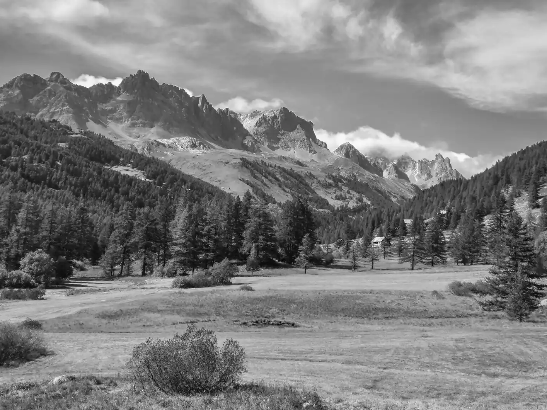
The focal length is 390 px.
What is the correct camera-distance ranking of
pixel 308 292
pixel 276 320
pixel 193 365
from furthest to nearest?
pixel 308 292, pixel 276 320, pixel 193 365

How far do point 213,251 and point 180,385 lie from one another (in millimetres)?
58909

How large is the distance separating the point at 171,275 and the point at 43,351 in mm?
45307

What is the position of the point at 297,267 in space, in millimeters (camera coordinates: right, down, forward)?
(4562, 12349, 76049)

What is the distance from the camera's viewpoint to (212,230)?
72.5 metres

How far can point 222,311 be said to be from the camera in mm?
35268

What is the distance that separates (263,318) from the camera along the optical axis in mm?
34107

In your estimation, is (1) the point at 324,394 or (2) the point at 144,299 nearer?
(1) the point at 324,394

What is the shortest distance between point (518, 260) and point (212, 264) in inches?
1862

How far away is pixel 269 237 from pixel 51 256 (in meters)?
38.5

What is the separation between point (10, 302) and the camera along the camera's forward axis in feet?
119

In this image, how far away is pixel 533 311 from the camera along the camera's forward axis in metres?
42.4

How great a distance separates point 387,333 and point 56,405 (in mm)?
24659

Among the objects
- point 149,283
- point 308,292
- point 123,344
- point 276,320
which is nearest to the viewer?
point 123,344

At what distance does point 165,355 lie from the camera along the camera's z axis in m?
14.8

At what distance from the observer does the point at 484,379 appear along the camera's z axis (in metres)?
20.1

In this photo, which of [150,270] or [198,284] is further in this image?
[150,270]

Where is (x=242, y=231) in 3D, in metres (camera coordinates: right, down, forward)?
(-6.58, 5.54, 79.10)

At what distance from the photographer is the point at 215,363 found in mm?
15098

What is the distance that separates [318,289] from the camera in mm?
47499

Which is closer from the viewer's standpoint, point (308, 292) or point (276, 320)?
point (276, 320)

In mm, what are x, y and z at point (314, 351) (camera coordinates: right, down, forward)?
(2417, 8962, 23883)

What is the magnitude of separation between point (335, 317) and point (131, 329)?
61.5ft
